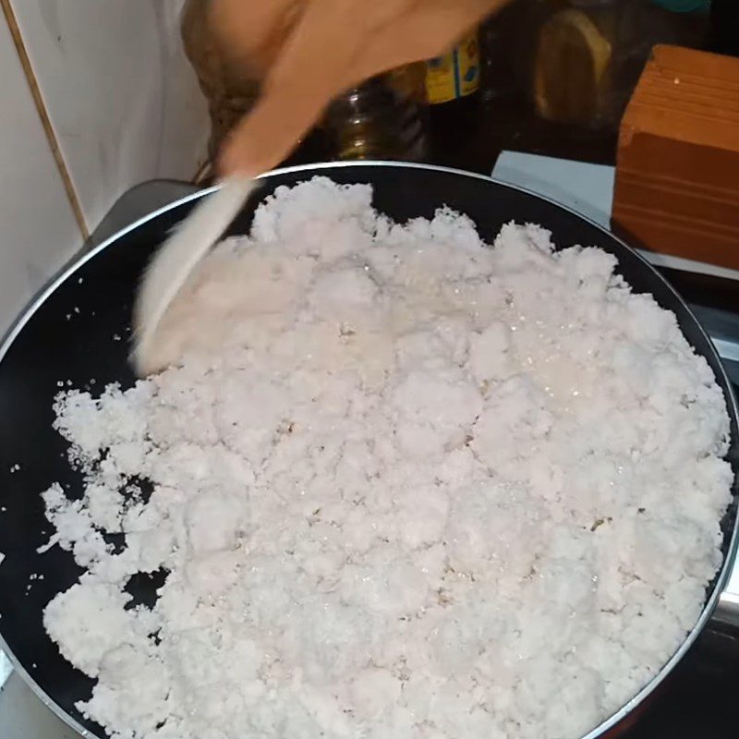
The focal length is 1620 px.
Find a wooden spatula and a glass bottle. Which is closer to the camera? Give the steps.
Wooden spatula: at (181, 264), depth ≈ 85.8 cm
Glass bottle: at (379, 119), depth ≈ 96.2 cm
Comparison: 85.8 < 96.2
Answer: wooden spatula
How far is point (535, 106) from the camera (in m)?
1.01
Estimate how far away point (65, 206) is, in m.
0.87
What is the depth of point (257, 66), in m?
0.88
